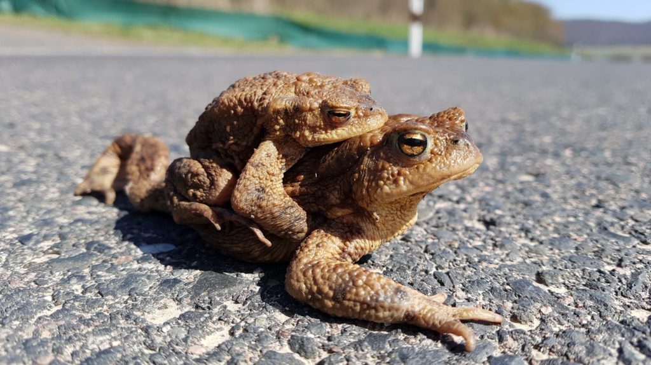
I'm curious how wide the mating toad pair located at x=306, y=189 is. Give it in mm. 59 mm
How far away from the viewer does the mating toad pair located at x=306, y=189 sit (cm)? 19.1 cm
